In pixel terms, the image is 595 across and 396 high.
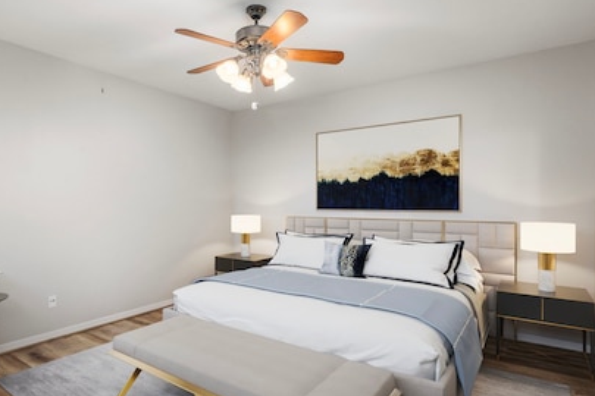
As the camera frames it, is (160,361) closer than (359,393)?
No

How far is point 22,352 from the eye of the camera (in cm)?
306

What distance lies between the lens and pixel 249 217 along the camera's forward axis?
16.2ft

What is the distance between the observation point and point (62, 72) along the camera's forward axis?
11.4ft

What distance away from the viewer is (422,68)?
409 cm

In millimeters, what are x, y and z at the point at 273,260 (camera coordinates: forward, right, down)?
(4096, -295, 698)

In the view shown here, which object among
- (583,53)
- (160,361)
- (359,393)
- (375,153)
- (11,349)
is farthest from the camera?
(375,153)

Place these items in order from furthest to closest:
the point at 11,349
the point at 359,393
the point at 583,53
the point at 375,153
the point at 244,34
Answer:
the point at 375,153 > the point at 583,53 > the point at 11,349 > the point at 244,34 > the point at 359,393

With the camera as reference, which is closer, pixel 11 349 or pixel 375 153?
pixel 11 349

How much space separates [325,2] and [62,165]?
2.91 metres

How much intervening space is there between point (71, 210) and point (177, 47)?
198 cm

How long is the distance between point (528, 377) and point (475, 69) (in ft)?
9.41

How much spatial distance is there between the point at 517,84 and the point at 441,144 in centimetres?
85

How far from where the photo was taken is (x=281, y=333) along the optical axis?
240 cm

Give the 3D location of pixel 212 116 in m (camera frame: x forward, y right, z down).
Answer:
(5.31, -1.29, -1.20)

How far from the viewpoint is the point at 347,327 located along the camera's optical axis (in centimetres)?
225

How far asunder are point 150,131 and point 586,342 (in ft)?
16.0

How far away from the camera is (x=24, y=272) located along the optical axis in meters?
3.17

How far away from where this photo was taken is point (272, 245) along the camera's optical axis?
529 cm

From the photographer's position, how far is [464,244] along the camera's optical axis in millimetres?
3964

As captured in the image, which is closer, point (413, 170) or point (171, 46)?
point (171, 46)

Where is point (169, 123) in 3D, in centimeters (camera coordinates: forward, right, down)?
(462, -169, -97)

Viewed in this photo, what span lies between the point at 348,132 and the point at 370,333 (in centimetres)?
297
